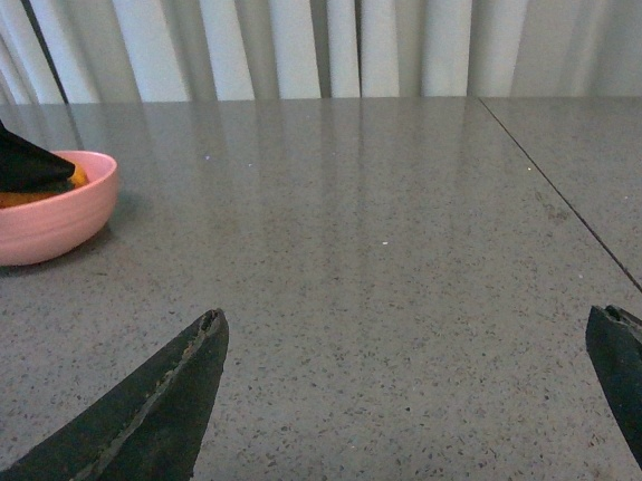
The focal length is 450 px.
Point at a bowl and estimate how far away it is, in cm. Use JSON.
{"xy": [40, 230], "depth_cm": 27.5}
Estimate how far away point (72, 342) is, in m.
0.254
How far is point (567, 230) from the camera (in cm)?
35.7
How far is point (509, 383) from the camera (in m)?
0.227
